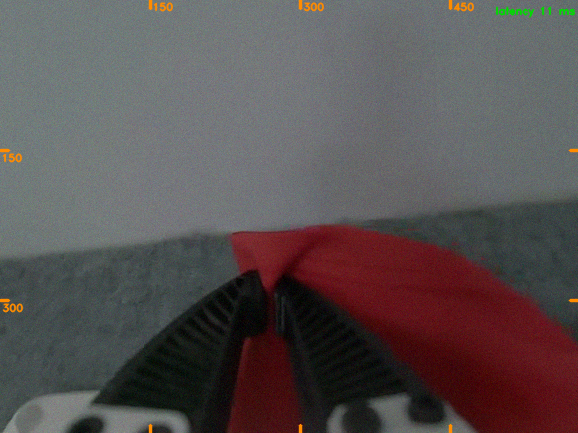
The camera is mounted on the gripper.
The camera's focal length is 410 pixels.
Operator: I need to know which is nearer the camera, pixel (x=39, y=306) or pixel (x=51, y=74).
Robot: pixel (x=51, y=74)
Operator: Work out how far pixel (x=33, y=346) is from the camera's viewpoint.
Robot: about 28.1 cm
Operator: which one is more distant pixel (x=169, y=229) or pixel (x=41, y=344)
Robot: pixel (x=169, y=229)
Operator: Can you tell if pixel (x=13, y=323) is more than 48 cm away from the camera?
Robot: no
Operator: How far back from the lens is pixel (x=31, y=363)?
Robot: about 27.3 cm
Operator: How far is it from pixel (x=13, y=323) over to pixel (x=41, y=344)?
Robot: about 3.3 cm
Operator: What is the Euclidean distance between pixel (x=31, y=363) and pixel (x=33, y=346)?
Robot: about 1.3 cm
